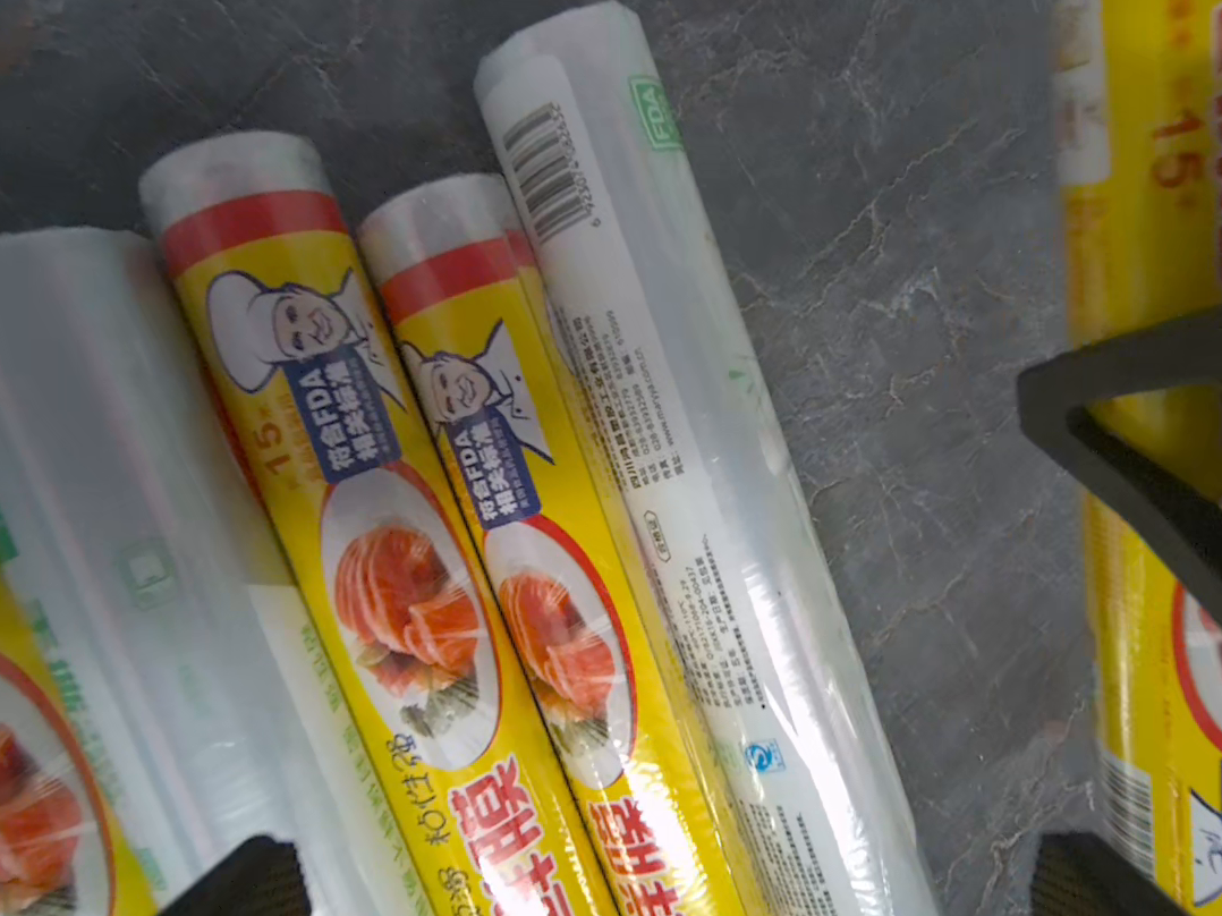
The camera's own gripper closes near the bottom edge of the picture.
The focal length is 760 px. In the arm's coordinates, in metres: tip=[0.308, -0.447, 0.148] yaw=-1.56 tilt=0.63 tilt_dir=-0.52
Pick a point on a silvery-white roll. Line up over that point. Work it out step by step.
Silvery-white roll: pixel (575, 109)
Going straight down, the gripper lands at: (517, 700)
Error right in the image: about 0.010 m
Error up in the image: about 0.134 m
Image right, in the arm's axes = (cos(yaw), sin(yaw)) = (cos(-1.56), sin(-1.56)) = (0.011, -1.000)
Image up, in the arm's axes = (-sin(yaw), cos(yaw)) = (1.000, 0.011)
Move = error right * image right + error up * image up = 0.010 * (0.011, -1.000) + 0.134 * (1.000, 0.011) = (0.134, -0.009) m
Goal = tip + move = (0.308, -0.447) + (0.134, -0.009) = (0.442, -0.456) m
Distance to move = sqrt(0.134^2 + (-0.009)^2) = 0.134 m
Already lined up (within 0.02 m)? 0.134 >= 0.02, so no
